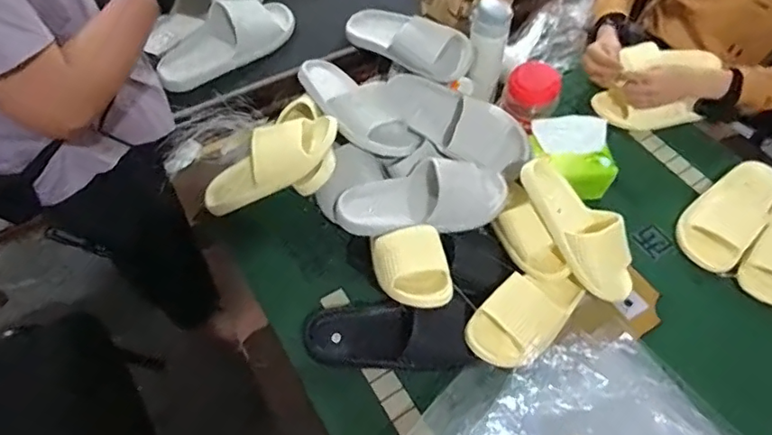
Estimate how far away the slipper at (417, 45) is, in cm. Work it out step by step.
Edge pixels: (349, 17), (470, 65)
True span across the view ≈ 23.2 cm
Span in pixels = sqrt((470 - 349)^2 + (65 - 17)^2) = 130 px
Focal length ≈ 550 px
Distance = focal length * true span / span in pixels = 550 * 23.2 / 130 = 98.2 cm
